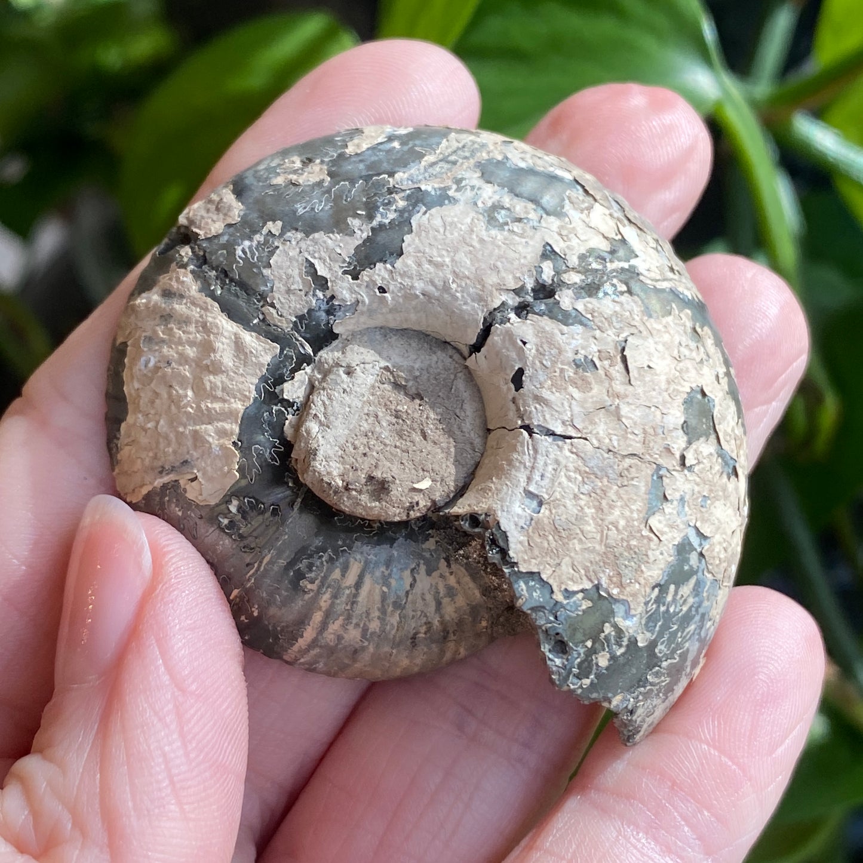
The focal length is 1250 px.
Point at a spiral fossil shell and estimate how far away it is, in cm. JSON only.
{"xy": [436, 416], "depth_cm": 12.0}
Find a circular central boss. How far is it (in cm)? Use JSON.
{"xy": [387, 424], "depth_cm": 11.9}
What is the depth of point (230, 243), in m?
0.12
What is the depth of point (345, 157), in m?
0.12
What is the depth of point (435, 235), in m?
0.12
